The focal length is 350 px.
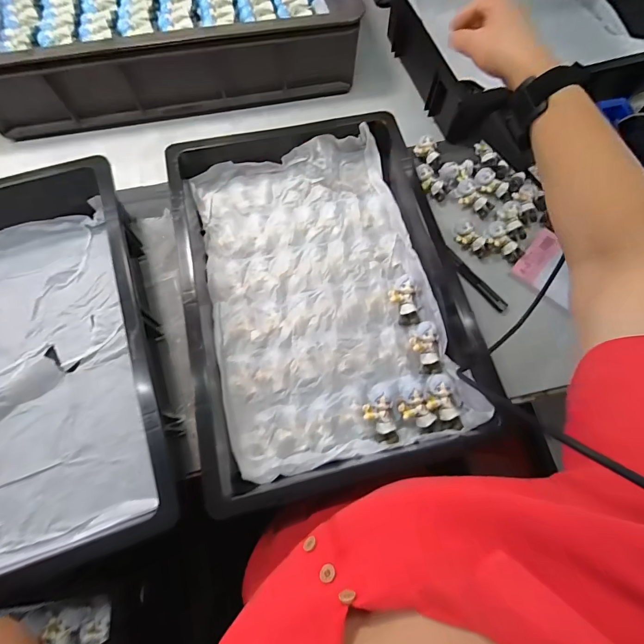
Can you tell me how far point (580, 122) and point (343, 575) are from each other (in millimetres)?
398

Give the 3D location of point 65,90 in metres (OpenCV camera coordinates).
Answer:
(-0.350, -0.316, 0.473)

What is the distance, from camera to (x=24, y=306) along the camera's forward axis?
0.432 metres

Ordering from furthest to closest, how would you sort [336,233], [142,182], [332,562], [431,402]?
[142,182]
[336,233]
[431,402]
[332,562]

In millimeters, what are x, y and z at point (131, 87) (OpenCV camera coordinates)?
(-271, -334, 494)

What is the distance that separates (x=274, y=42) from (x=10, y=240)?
0.450 metres

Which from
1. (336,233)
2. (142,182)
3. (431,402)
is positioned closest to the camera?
(431,402)

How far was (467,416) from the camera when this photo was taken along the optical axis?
356 mm

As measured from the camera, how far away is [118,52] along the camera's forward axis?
0.468m

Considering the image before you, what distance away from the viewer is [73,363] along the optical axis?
0.416 meters

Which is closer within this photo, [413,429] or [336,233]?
[413,429]

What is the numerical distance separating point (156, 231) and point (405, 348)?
0.378 metres

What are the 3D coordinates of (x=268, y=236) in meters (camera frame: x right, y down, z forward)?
(-0.071, -0.113, 0.458)

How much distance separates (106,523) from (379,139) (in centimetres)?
53.8

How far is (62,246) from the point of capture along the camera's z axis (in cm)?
45.7

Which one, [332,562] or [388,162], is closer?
[332,562]

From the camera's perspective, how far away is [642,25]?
509mm

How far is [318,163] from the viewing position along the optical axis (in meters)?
0.461

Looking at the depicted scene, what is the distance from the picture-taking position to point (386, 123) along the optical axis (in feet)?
1.471

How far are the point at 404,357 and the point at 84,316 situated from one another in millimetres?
401

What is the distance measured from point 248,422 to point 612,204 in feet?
1.267

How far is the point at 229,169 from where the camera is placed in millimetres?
462

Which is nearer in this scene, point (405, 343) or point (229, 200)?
point (405, 343)
